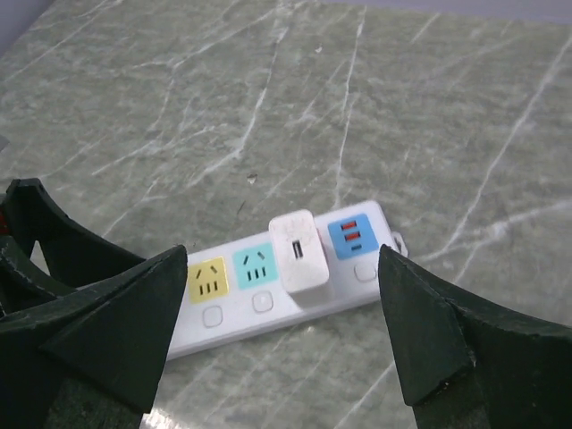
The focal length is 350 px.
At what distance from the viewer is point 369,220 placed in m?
0.289

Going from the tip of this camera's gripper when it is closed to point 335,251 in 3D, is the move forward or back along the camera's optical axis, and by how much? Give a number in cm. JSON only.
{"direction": "forward", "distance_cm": 13.3}

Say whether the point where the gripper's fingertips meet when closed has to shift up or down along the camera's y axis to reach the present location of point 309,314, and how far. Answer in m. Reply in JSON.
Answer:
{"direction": "down", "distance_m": 0.059}

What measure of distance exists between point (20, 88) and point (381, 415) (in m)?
0.623

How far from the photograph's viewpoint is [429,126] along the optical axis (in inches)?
14.11

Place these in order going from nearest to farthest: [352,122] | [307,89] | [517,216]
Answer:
[517,216], [352,122], [307,89]

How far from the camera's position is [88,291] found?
0.096m

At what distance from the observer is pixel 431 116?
1.193ft

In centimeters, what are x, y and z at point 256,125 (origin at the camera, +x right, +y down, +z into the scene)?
(-4.1, -9.9, 39.9)

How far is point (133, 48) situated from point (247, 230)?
1.163ft

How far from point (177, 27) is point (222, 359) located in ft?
1.515

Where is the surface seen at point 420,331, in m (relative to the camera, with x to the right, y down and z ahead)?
(0.036, 0.033, 0.098)

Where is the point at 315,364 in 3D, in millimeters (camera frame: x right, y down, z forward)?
(18, 120, 278)

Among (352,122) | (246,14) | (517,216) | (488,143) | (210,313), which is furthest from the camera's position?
(246,14)

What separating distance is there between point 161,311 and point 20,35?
70.2cm

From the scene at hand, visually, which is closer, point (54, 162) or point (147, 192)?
point (147, 192)

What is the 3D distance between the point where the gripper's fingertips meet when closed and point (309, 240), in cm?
8.7

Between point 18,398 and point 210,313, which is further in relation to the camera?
point 210,313

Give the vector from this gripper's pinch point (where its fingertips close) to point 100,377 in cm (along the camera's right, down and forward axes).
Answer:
(-4.2, 2.2, -6.4)

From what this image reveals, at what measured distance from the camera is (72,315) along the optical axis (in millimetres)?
78

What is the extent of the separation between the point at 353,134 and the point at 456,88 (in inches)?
4.84

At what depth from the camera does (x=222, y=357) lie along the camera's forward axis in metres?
0.292

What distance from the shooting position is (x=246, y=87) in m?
0.428

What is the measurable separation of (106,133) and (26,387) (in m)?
0.435

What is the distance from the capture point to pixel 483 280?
0.931 feet

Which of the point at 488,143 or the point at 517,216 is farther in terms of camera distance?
the point at 488,143

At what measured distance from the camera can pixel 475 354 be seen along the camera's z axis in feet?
0.225
